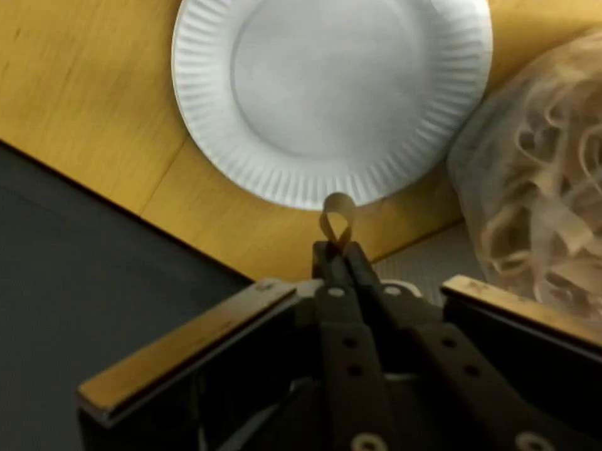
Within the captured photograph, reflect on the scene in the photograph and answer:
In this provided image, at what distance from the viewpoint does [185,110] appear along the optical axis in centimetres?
36.1

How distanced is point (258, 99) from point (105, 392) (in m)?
0.308

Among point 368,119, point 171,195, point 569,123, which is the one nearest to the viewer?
point 569,123

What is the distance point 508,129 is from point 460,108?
9.4 cm

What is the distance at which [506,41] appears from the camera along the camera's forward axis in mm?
329

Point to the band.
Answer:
(338, 200)

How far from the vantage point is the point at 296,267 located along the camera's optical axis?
464 millimetres

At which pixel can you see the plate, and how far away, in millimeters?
[330, 75], 349 millimeters

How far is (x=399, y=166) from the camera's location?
38.2 centimetres

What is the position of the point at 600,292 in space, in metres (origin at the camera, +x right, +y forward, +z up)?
(0.143, 0.234, -0.032)

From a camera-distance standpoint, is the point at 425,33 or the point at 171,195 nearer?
the point at 425,33

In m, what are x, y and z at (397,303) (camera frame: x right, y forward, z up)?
(0.026, 0.125, -0.021)

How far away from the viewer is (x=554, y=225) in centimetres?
22.5

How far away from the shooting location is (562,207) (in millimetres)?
222

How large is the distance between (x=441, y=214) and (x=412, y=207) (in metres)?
0.026

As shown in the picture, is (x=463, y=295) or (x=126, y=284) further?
(x=126, y=284)

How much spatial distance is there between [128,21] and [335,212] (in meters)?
0.268

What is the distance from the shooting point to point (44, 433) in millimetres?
342

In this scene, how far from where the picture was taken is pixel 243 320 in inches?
4.35
